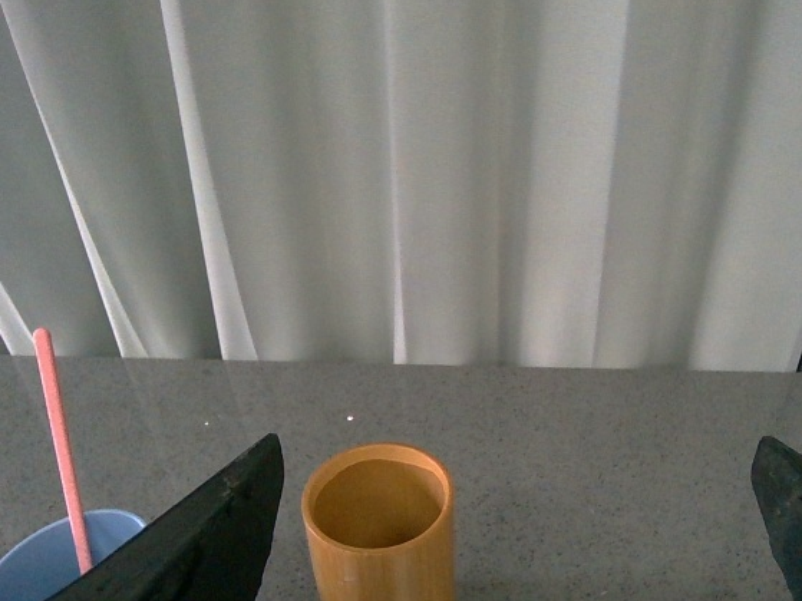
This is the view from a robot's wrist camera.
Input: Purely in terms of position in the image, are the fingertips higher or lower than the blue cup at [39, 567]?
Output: The fingertips are higher in the image.
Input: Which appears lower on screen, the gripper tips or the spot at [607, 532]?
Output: The spot at [607, 532] is lower in the picture.
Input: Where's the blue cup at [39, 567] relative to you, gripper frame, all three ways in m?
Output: About 0.245 meters left, 0.209 meters down and 0.130 meters forward.
